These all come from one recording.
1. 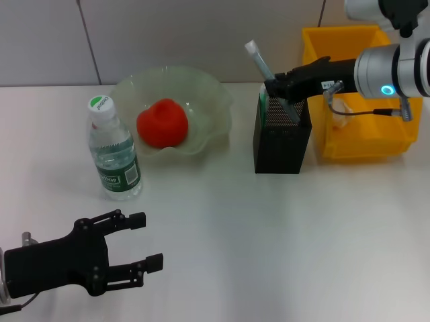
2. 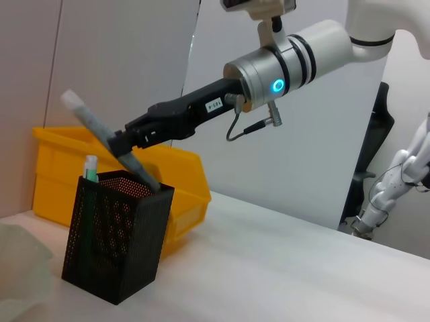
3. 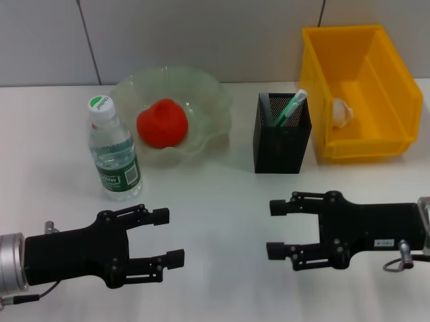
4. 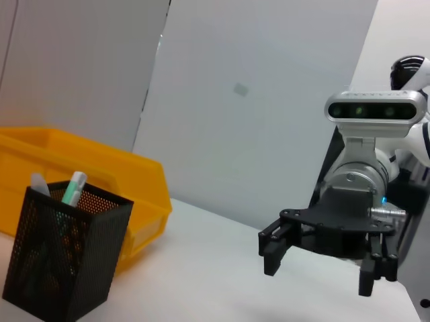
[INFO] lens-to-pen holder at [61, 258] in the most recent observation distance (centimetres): 35.5
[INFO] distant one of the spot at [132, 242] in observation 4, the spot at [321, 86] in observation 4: spot at [321, 86] in observation 4
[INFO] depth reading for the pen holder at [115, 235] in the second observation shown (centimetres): 39.0
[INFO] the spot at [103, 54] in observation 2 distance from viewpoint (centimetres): 63.3
